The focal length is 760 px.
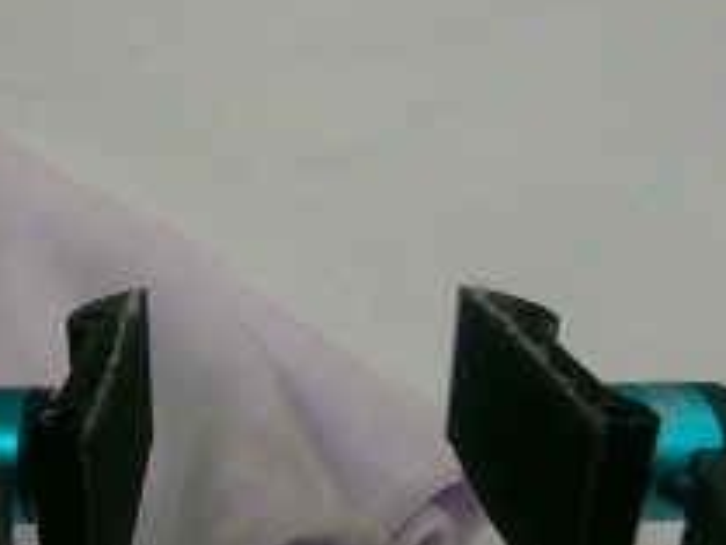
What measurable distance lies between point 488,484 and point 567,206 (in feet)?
0.471

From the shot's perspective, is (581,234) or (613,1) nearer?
(581,234)

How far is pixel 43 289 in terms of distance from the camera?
0.580ft

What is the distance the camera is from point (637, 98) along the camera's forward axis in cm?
25.7

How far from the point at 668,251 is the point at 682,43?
10.1 centimetres

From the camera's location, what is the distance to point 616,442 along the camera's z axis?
0.073m

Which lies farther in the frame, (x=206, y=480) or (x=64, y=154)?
(x=64, y=154)

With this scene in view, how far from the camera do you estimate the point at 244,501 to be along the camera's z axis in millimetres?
103

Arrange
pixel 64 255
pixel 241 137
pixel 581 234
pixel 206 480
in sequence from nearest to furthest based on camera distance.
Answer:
pixel 206 480 < pixel 64 255 < pixel 581 234 < pixel 241 137

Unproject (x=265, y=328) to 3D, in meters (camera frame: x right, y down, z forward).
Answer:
(-0.019, 0.011, 0.148)

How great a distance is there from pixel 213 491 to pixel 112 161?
0.182 metres

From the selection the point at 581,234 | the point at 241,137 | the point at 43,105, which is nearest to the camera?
the point at 581,234

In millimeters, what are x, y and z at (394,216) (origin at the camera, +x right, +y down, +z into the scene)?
(8, -16, 227)

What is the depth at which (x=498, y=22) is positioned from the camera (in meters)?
0.299

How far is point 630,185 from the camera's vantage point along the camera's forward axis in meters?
0.228

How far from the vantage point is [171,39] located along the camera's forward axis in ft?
1.048

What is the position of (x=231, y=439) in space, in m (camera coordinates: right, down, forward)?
(-0.021, 0.026, 0.116)

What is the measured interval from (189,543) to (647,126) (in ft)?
0.643

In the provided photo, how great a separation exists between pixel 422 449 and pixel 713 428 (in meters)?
0.044

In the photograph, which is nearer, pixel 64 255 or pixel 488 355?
pixel 488 355

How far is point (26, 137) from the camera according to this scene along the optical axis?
10.97 inches

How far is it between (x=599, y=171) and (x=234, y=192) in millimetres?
108

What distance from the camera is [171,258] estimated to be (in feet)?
0.542
